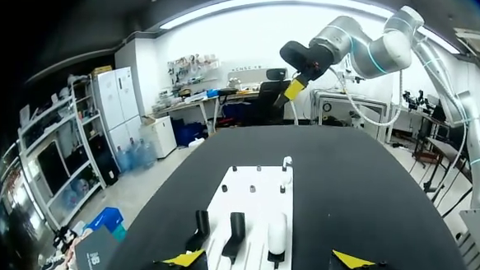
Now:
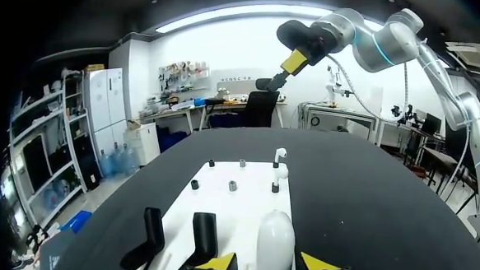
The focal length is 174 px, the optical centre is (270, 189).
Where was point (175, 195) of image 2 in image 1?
[210, 197]
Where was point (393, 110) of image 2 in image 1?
[404, 96]
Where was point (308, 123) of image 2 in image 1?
[320, 109]
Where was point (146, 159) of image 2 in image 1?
[163, 151]
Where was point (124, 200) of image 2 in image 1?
[166, 202]
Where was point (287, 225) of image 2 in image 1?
[283, 221]
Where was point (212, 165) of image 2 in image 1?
[234, 170]
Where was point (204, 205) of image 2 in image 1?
[233, 204]
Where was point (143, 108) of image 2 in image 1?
[156, 102]
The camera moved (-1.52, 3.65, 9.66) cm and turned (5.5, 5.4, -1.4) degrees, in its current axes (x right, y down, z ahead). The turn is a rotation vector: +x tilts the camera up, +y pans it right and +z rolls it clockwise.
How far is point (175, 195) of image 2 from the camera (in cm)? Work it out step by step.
Match in image 1: (210, 197)
Lens distortion: too large to triangulate
Estimated depth: about 24.5 cm
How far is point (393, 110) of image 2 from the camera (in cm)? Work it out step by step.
Match in image 1: (404, 96)
Lens distortion: too large to triangulate
Estimated depth: about 223.8 cm
